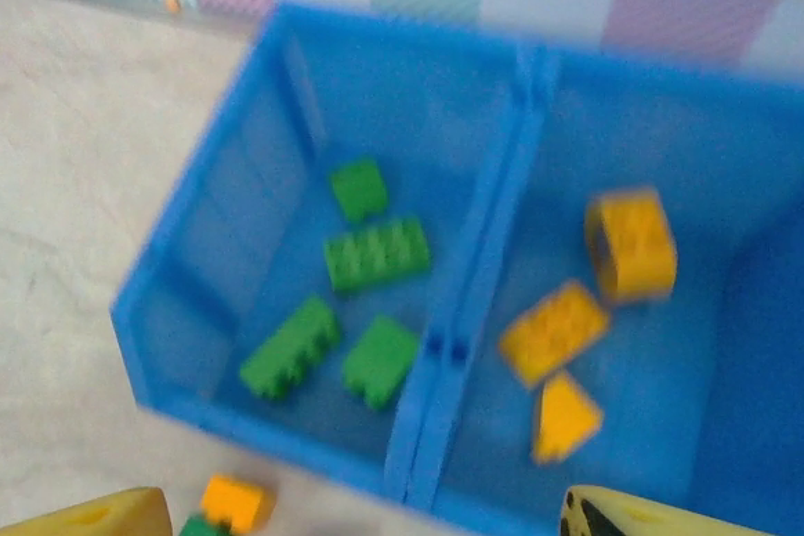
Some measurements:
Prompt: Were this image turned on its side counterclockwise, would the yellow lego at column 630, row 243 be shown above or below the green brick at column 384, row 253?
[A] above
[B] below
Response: [A] above

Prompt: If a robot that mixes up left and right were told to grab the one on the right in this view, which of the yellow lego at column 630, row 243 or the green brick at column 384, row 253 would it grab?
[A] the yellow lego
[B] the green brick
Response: [B] the green brick

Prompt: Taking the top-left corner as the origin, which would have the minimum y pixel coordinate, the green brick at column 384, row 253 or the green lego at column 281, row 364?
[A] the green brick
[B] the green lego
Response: [A] the green brick

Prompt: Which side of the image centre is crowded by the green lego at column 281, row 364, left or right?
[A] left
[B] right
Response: [A] left

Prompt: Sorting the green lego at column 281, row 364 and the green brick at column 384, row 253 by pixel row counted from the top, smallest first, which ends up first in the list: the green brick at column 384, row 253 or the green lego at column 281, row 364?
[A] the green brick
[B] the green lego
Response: [A] the green brick

